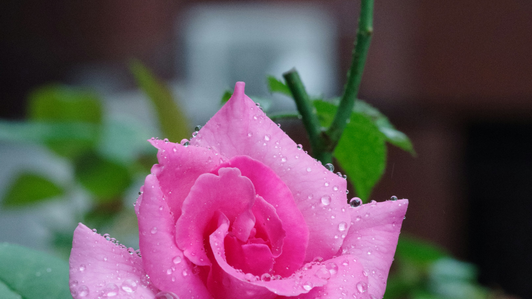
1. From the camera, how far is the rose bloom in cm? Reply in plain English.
Close to 35.2 centimeters.
